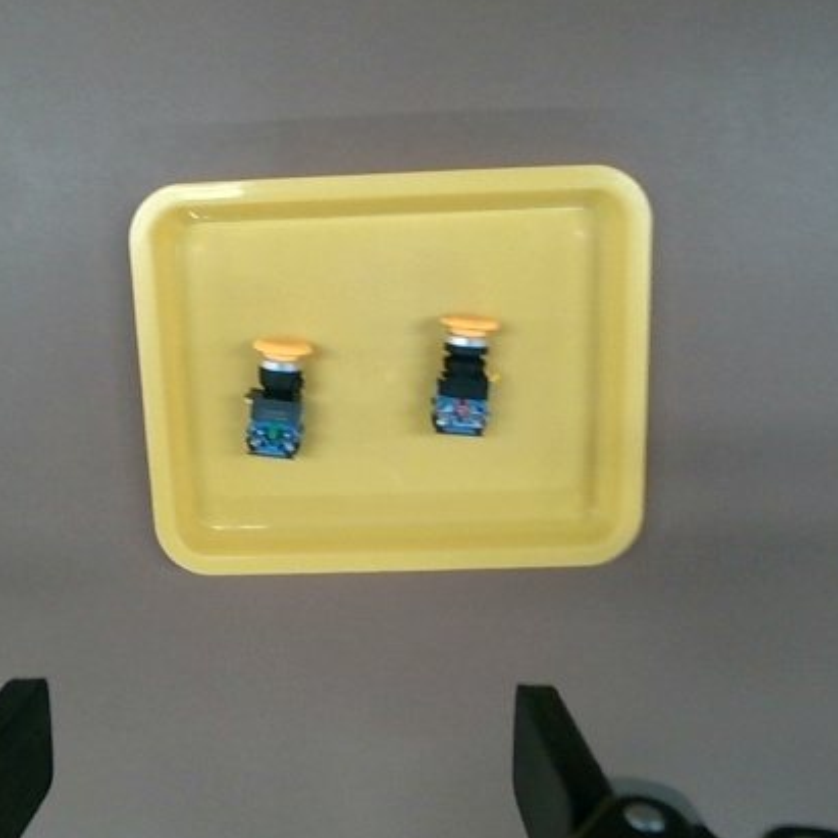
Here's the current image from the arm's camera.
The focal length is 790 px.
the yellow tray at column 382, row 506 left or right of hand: Right
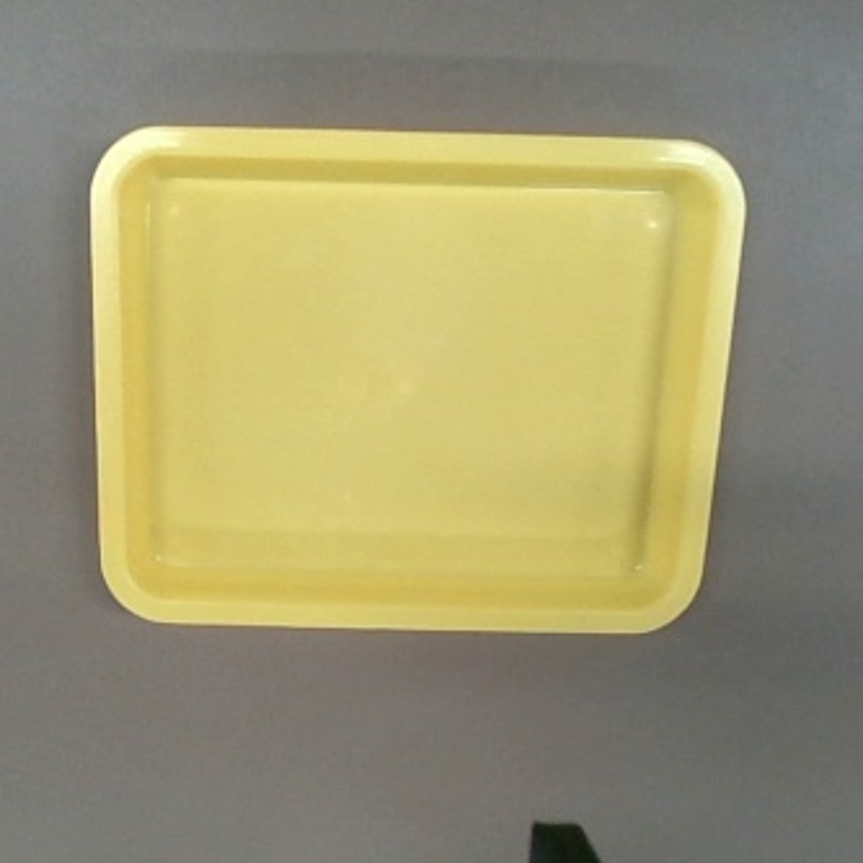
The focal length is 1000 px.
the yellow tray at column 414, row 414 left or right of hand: Right
